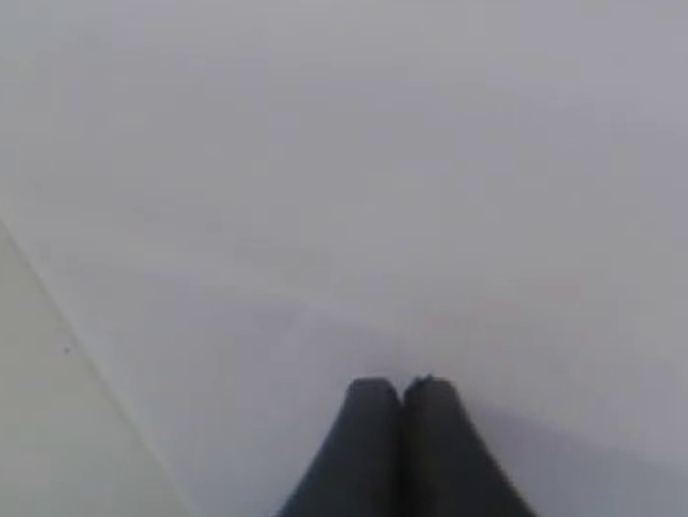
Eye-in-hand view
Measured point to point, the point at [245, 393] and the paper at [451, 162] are 5.1 cm apart.
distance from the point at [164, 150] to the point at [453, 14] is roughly 5.8 cm
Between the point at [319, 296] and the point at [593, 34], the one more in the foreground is the point at [319, 296].
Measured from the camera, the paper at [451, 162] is 15.7 cm away.
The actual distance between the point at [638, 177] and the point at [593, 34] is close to 3.0 cm.
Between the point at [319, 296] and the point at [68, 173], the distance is 4.3 cm.
